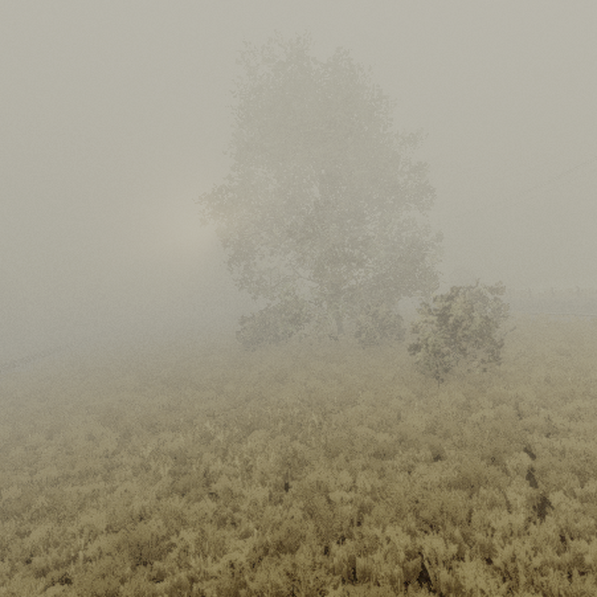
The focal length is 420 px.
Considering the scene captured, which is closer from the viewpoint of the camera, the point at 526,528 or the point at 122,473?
the point at 526,528

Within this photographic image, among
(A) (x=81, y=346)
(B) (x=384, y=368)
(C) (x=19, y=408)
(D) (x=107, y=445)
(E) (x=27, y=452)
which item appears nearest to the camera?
(D) (x=107, y=445)

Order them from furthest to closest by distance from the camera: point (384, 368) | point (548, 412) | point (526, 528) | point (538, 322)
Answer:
point (538, 322)
point (384, 368)
point (548, 412)
point (526, 528)

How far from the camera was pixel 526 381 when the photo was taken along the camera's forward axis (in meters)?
13.0

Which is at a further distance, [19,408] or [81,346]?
[81,346]

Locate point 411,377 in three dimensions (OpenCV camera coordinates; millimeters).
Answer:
(4103, 2795, 15312)

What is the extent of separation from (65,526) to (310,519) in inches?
188

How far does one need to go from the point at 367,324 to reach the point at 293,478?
1390 cm

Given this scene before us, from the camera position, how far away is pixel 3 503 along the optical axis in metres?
10.9

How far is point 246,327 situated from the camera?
28.3 m

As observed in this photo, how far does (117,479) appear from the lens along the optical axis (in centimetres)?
1066

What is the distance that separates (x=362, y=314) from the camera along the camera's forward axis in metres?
24.0

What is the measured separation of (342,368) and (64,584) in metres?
12.7

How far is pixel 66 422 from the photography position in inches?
664

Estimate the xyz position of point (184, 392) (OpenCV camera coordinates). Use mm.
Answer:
(-4973, 4074, 19775)

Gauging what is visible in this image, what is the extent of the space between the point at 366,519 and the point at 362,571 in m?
0.71

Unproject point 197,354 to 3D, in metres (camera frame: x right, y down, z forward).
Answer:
(-6.68, 3.61, 29.79)

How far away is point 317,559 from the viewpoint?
6.37m

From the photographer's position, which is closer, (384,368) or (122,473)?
(122,473)

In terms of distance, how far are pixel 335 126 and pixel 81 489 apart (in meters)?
20.5
